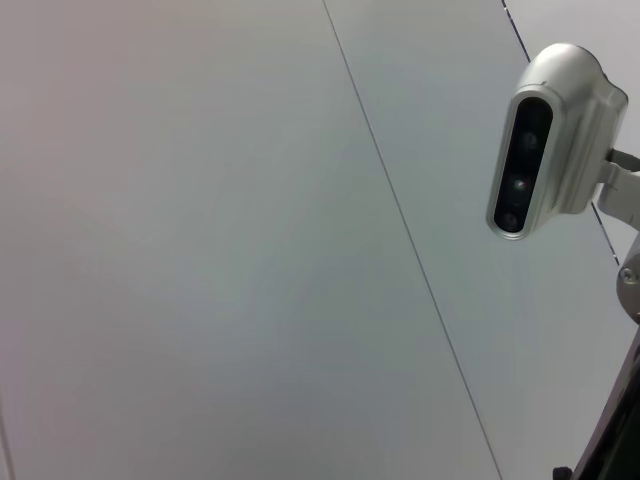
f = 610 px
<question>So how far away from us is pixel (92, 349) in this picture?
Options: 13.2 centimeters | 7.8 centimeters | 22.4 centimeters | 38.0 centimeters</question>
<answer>38.0 centimeters</answer>
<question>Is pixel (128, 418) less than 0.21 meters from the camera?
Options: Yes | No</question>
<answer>No</answer>
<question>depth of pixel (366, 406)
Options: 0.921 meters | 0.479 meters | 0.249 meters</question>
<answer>0.479 meters</answer>
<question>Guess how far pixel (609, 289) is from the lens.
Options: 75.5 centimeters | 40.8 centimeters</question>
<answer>75.5 centimeters</answer>
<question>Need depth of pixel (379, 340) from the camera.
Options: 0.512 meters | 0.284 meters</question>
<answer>0.512 meters</answer>
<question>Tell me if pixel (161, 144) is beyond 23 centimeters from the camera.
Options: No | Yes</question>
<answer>Yes</answer>
